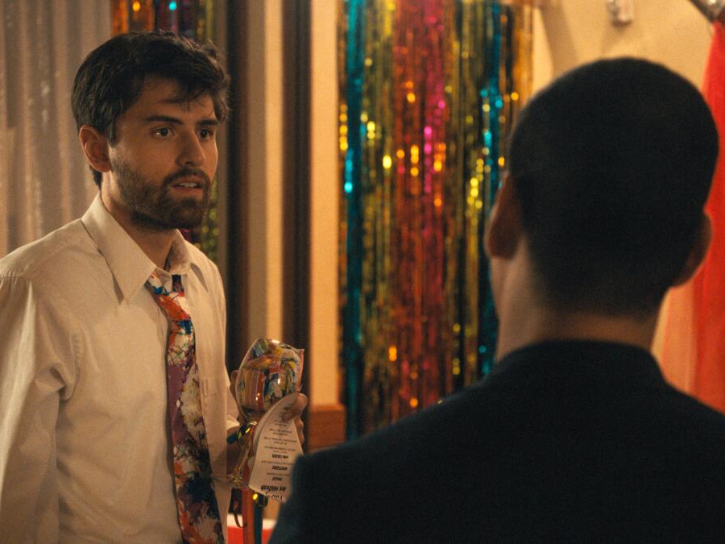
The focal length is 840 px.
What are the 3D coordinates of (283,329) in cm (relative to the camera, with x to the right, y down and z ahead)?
(-28, 20, 292)

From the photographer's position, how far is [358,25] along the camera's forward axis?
3001 mm

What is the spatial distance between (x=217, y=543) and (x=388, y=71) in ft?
6.67

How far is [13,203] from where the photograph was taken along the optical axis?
270cm

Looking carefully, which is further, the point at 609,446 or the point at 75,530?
the point at 75,530

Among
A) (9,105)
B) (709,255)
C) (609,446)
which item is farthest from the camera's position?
(9,105)

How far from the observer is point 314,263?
2.91 meters

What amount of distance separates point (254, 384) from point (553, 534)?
0.93 metres

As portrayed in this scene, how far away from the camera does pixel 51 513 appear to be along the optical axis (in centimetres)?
128

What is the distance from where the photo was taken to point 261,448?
138 centimetres

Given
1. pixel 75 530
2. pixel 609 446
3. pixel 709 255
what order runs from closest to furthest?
1. pixel 609 446
2. pixel 75 530
3. pixel 709 255

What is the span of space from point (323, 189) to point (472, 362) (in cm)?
91

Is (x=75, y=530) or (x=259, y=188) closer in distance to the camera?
(x=75, y=530)

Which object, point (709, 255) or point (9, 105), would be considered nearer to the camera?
point (709, 255)

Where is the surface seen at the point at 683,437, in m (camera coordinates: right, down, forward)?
(0.21, 0.11, 0.54)

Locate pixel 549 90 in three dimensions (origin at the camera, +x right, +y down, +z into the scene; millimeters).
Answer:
(132, -128, 597)

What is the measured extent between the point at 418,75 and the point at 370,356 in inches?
41.3

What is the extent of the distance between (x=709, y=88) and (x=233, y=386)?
1574 mm

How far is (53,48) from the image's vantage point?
2739 millimetres

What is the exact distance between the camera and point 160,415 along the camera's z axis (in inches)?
56.2

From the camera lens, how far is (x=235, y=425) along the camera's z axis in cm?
167

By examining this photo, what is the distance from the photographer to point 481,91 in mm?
3230

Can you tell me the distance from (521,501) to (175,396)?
995 mm
